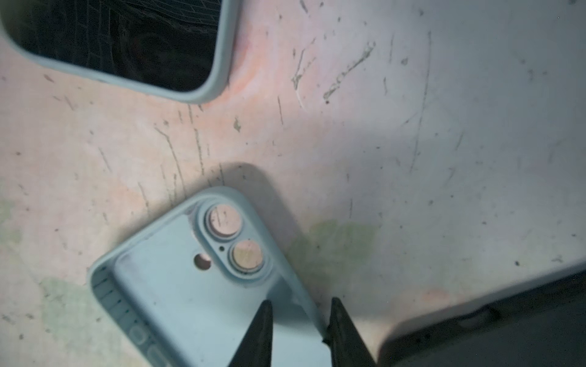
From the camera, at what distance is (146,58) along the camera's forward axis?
76mm

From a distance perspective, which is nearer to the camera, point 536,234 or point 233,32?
point 233,32

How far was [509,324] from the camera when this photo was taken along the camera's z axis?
3.84 inches

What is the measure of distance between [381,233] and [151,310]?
0.378 ft

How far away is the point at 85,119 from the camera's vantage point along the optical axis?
8.3 centimetres

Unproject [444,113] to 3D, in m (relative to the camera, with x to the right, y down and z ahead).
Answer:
(0.063, -0.032, 0.089)

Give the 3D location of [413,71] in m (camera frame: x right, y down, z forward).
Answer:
(0.048, -0.047, 0.086)

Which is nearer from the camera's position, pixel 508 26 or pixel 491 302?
pixel 508 26

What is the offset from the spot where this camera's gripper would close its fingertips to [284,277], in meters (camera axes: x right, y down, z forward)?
(-0.005, -0.014, 0.000)

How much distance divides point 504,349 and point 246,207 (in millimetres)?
138

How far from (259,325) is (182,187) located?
2.40 inches

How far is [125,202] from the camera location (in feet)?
0.29

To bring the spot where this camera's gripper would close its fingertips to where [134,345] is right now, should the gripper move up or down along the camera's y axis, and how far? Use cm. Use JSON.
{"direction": "down", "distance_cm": 1.7}

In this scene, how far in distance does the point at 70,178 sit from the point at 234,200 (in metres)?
0.07

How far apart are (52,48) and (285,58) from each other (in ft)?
0.27

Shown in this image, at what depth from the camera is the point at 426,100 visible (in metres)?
0.09

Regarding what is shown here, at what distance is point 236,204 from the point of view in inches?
3.43

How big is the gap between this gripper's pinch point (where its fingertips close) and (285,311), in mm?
8

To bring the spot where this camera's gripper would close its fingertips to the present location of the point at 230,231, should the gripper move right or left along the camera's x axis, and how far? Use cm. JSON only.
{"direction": "left", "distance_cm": 2.9}

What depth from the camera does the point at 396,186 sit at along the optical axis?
93 millimetres

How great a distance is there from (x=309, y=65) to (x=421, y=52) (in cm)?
4.6

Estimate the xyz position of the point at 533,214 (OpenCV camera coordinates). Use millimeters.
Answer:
(112, 9, 98)

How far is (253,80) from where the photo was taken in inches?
3.28

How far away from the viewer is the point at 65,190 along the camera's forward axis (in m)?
0.09
